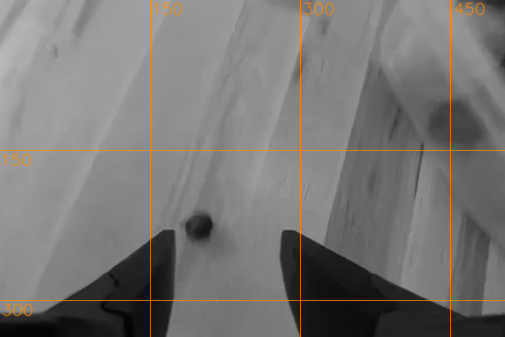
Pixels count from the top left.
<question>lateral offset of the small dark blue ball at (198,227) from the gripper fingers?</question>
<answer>left by 0.013m</answer>
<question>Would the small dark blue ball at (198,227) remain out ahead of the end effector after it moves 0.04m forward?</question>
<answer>yes</answer>
